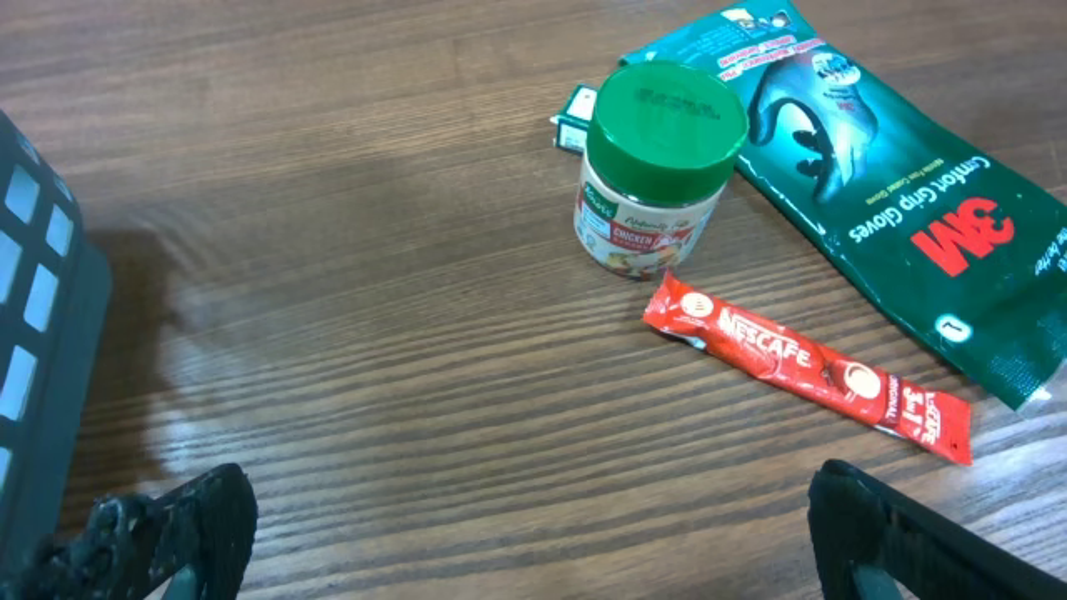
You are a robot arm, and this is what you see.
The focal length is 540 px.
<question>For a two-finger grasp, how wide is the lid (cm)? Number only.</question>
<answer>6.0</answer>
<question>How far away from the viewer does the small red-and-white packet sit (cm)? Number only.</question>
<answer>25.2</answer>
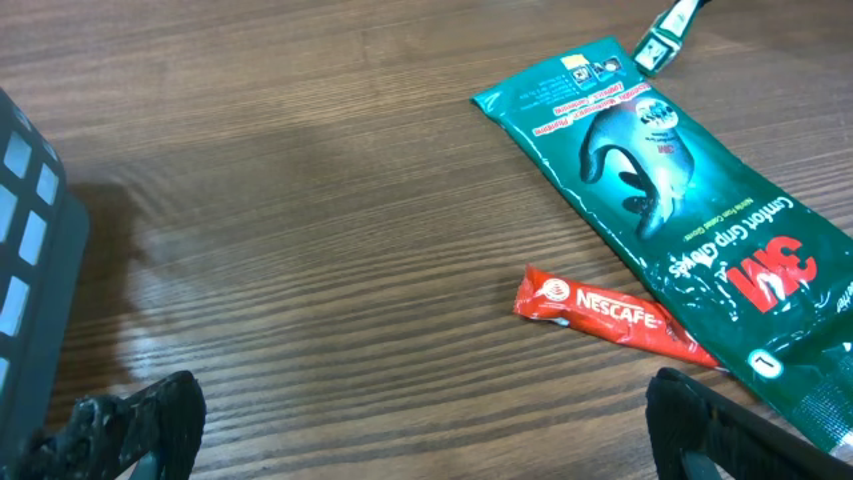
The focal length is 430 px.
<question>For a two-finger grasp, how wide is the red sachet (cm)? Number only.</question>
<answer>2.9</answer>
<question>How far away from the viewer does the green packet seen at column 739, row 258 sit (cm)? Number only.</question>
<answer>26.1</answer>
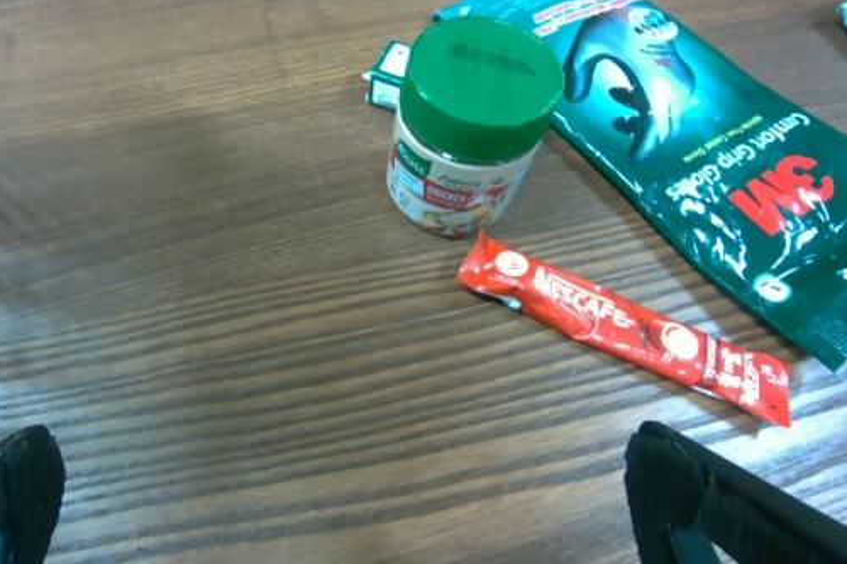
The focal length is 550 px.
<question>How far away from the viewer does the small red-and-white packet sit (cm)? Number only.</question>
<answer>25.3</answer>
